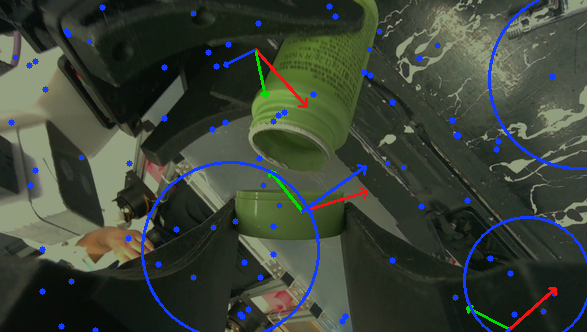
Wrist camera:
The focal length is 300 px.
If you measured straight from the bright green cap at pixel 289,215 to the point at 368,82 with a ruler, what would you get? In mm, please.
Roughly 303 mm.

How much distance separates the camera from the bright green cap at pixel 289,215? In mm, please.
About 115 mm from the camera.

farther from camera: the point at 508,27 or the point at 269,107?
The point at 508,27, by depth.

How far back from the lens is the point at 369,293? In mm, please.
Roughly 92 mm from the viewpoint.

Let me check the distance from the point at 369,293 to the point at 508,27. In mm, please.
My estimate is 273 mm.

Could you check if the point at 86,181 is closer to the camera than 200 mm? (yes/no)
Yes.

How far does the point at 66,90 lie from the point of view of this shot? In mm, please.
Around 123 mm.

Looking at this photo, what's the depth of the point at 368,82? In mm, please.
Estimated at 374 mm.

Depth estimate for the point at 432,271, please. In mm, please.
Looks like 63 mm.

